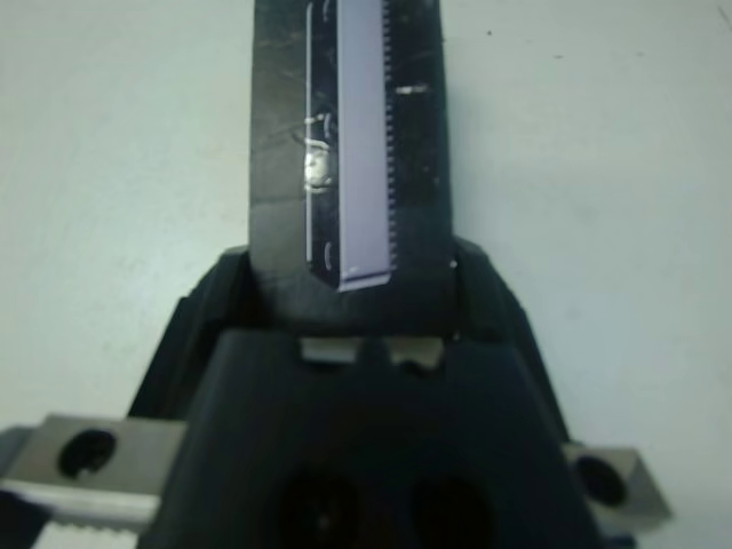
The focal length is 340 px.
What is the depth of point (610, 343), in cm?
10.3
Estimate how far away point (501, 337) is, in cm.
7.1
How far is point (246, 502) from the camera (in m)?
0.038
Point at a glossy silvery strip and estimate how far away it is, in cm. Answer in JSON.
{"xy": [364, 137], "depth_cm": 9.6}
